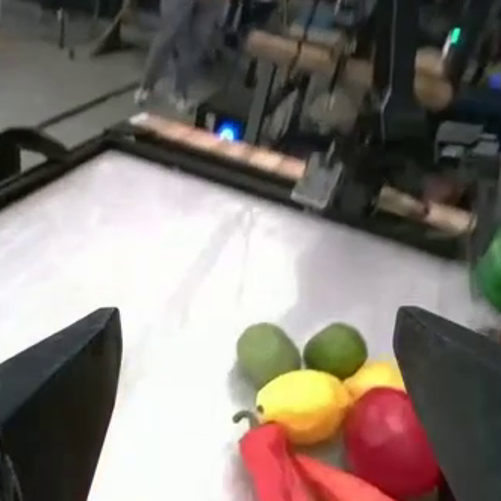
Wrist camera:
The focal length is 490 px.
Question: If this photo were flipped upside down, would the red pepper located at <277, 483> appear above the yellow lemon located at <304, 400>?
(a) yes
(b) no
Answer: a

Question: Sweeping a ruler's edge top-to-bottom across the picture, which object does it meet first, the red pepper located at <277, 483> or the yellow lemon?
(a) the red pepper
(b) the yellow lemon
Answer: b

